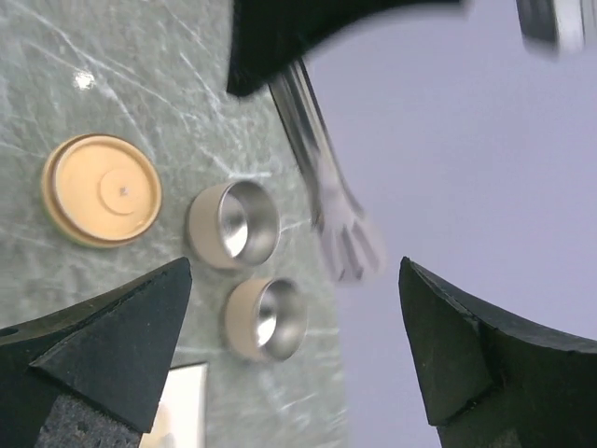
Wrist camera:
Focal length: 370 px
I need the actual distance from the spot at column 520, row 105 to the spot at column 82, row 336, not the on-screen one. No need to be exact. 671mm
What is the distance between the camera and the spot at column 82, row 336? No need to be exact. 79mm
Can you tell how far the spot at column 104, row 245 is from the camera? No need to be exact. 358mm
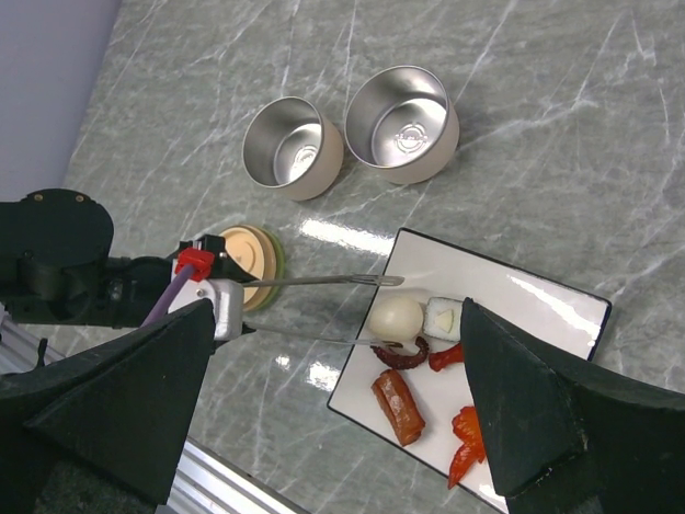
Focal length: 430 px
I need the actual distance from the spot at column 566, row 99 to the spot at column 502, row 138, not the on-screen one. No need to be exact. 72mm
What is the distance between the camera and the spot at column 502, row 138? No need to be exact. 459mm
Can you tell how far the spot at column 566, row 99 is from the camera? No need to be exact. 436mm
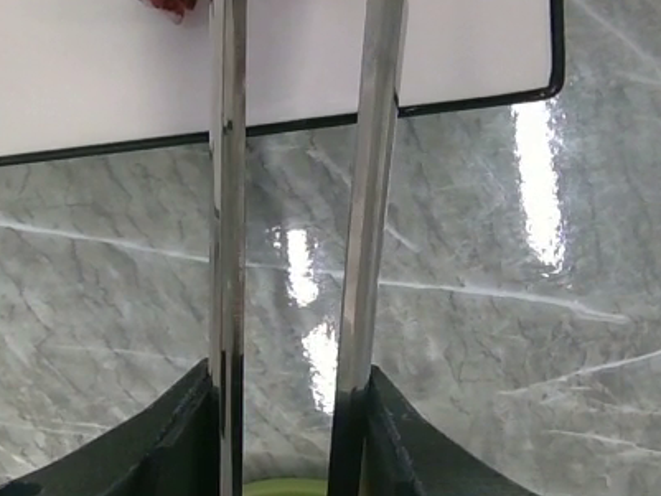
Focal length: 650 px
I need the actual distance from the spot at column 322, row 467 to the spot at column 193, row 495, not the on-screen one. No need to be exact. 145mm
What is the distance between the camera and the spot at column 170, row 129? No need to be exact. 175mm
Can you tell how far the spot at column 389, row 485 is from the camera? No need to be exact. 80mm
